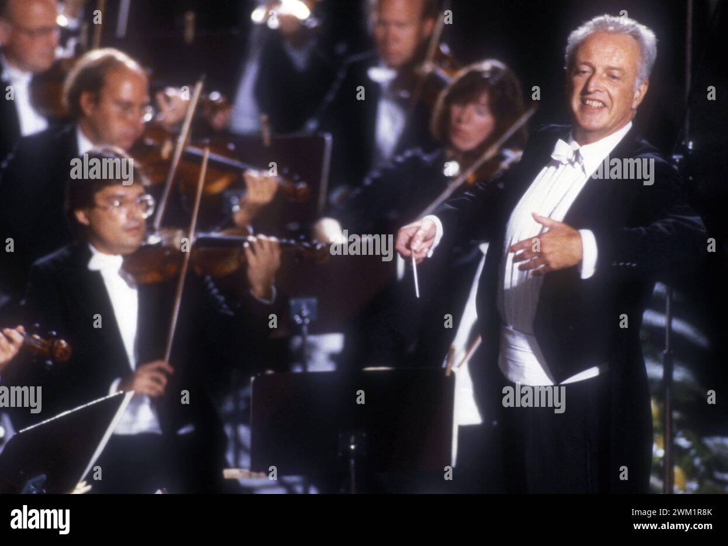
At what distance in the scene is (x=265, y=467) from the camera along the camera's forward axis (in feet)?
18.3

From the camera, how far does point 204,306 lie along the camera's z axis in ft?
20.4

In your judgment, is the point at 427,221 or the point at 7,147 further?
the point at 7,147

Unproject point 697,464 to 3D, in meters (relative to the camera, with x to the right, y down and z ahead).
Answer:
(1.13, 0.65, 6.17)

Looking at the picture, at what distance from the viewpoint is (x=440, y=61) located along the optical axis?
6461mm

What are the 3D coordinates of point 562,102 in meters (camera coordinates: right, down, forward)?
(0.65, -0.56, 6.00)

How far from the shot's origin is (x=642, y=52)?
217 inches

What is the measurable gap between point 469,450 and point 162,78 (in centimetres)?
185

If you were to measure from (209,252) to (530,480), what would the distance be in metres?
1.40

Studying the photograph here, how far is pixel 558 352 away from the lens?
5325 millimetres

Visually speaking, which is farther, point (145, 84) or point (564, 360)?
point (145, 84)

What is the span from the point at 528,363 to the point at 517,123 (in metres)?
1.07

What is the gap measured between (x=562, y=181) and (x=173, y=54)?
6.31 feet

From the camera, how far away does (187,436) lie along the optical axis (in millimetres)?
6116

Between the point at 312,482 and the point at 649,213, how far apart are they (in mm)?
1939

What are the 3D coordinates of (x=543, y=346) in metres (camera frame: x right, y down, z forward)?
(0.53, 0.22, 5.36)

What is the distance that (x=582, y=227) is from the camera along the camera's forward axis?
17.6 ft

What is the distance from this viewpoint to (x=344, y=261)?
20.0 ft

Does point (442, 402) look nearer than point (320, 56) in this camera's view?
Yes

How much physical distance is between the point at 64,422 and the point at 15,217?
5.68 feet

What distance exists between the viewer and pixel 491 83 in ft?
20.8
